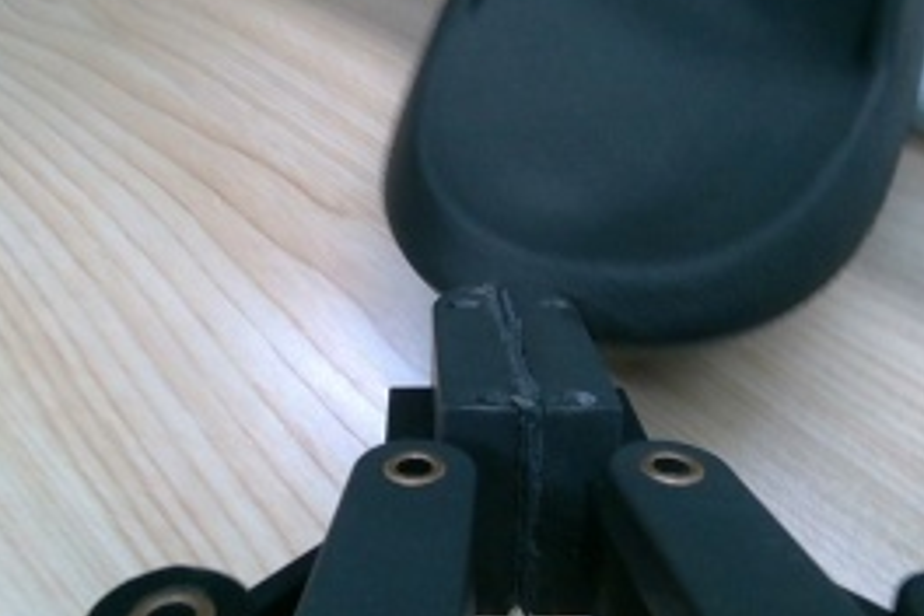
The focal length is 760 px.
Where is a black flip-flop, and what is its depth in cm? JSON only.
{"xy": [652, 134], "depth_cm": 12.0}
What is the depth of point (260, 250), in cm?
18.7
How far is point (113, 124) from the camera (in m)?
0.223
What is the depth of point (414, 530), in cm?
6.3
